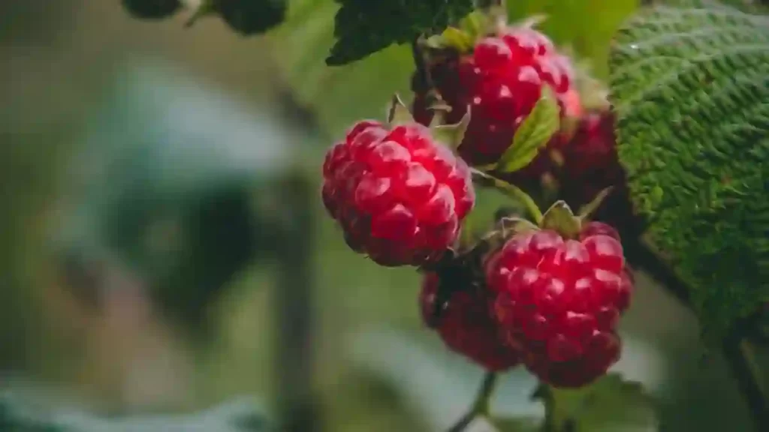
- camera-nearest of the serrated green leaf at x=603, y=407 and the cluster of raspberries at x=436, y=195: The cluster of raspberries
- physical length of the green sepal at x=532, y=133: 12 mm
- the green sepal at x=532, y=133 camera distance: 190 mm
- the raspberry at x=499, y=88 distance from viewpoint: 197 mm
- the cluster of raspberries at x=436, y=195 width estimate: 45 mm
